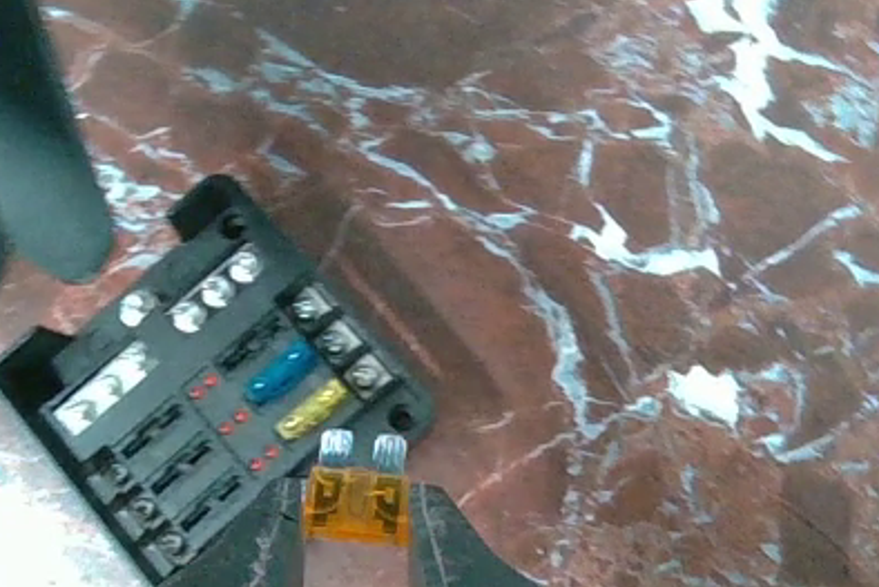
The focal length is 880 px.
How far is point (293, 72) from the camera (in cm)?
26.7
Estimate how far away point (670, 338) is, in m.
0.246
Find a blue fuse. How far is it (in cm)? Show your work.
Pixel: (297, 362)
Edges: (249, 402), (311, 351)
Apparent span = √((311 − 249)² + (402 − 351)²) = 80 px
Real span ≈ 2.0 cm
Depth = focal length × real span ÷ apparent span = 880 × 2.0 ÷ 80 = 22.0 cm
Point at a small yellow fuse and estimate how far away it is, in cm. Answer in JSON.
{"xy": [351, 503], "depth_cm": 14.7}
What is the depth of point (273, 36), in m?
0.270
